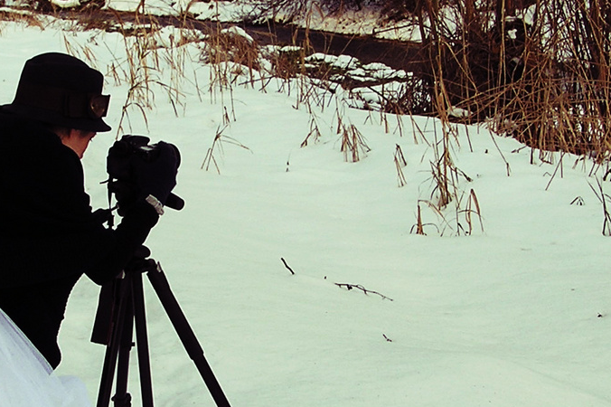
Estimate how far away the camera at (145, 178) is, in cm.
214.6
